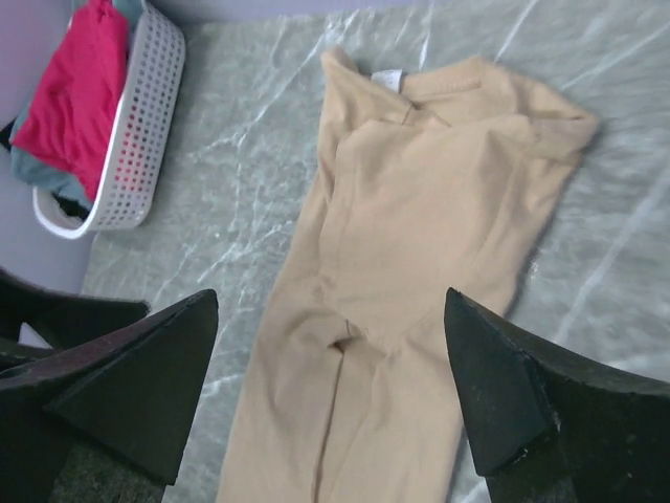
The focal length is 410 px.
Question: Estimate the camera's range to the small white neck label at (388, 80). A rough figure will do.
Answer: around 38 cm

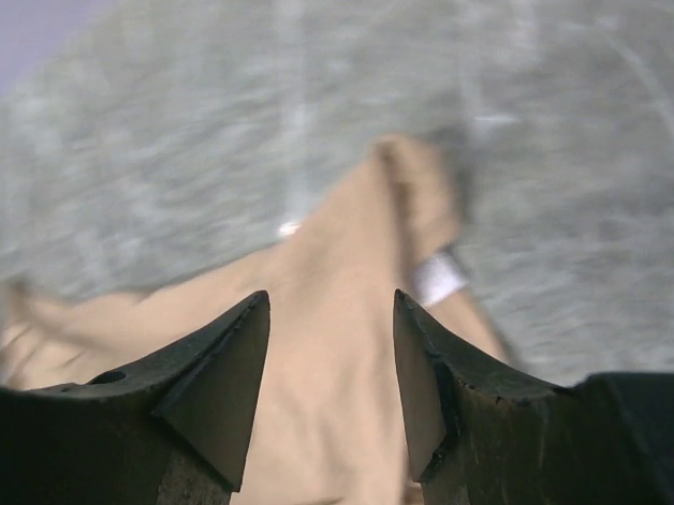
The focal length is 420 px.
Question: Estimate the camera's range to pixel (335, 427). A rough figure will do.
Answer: around 31 cm

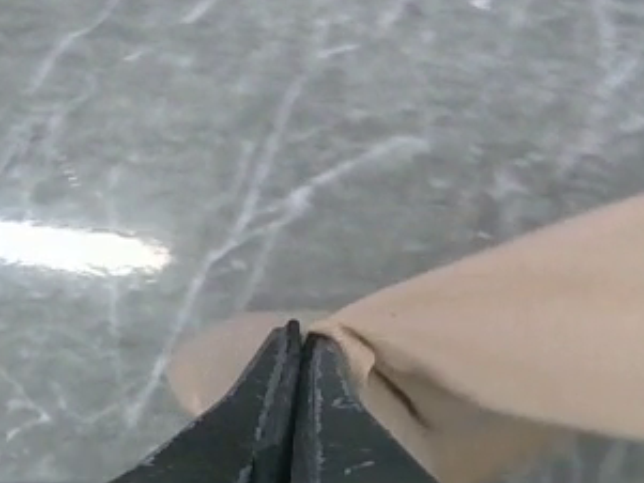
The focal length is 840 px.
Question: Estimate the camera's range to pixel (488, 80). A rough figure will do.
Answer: around 56 cm

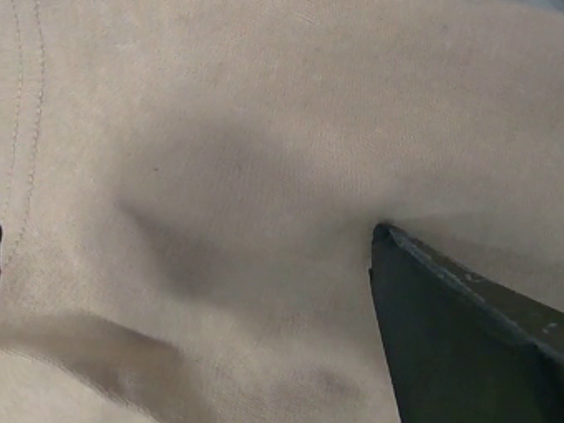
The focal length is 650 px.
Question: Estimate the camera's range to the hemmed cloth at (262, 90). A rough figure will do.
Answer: around 15 cm

